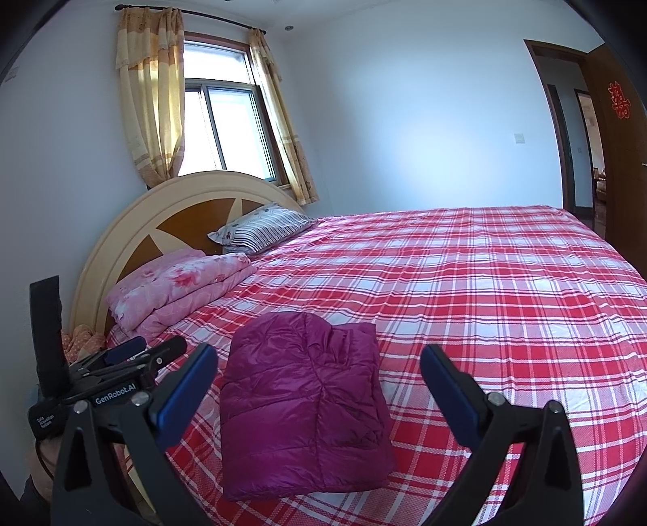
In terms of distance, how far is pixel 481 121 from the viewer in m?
1.477

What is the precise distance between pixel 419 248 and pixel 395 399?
0.605 m

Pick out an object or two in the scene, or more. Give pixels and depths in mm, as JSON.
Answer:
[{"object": "bed", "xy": [506, 304], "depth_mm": 401}]

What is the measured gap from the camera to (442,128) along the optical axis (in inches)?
66.69

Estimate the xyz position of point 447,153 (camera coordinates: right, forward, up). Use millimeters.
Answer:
(1165, 1774, 1092)

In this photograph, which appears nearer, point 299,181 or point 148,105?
point 148,105

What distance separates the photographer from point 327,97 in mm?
2010

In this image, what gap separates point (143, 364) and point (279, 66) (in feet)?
9.088

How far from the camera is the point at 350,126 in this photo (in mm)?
2075

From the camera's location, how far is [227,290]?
2.863 ft

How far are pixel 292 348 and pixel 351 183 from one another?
2.292 metres

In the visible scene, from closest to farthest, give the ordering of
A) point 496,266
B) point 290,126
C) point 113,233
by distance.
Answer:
point 496,266
point 113,233
point 290,126

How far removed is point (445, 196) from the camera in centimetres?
195.1

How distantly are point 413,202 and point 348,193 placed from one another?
662 millimetres

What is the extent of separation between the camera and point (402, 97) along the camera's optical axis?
1716 millimetres

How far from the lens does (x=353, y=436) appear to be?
0.217 metres

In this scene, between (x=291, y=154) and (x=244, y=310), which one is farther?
(x=291, y=154)

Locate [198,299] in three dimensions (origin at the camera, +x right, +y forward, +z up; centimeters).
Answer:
(-39.9, 77.6, -7.7)
